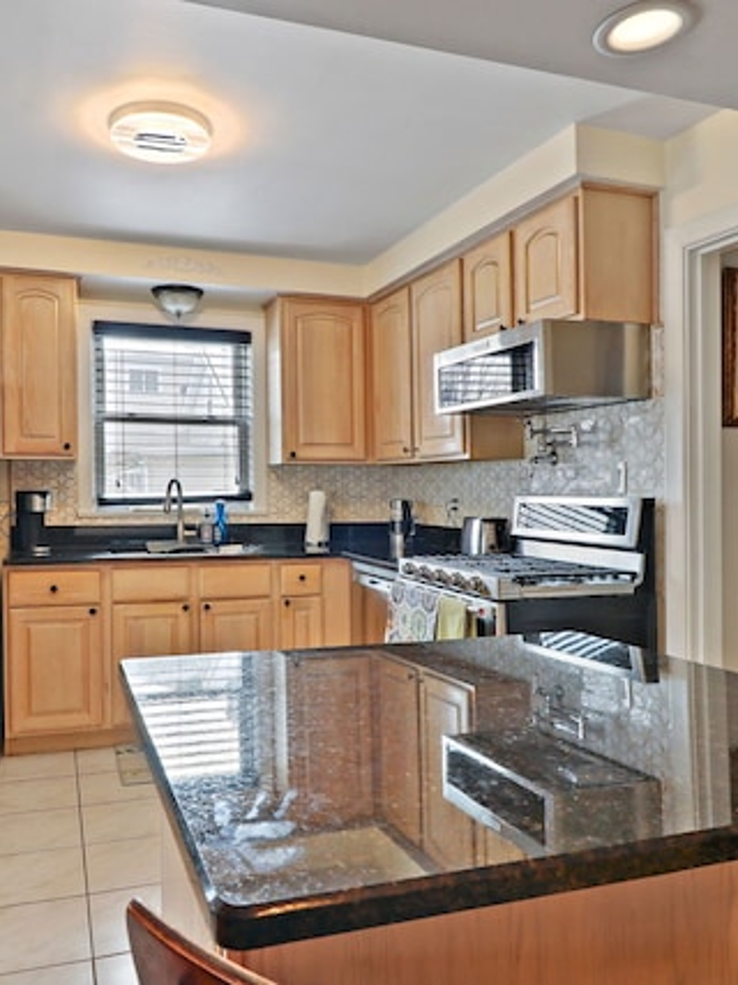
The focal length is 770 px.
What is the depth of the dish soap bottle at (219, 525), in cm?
431.2
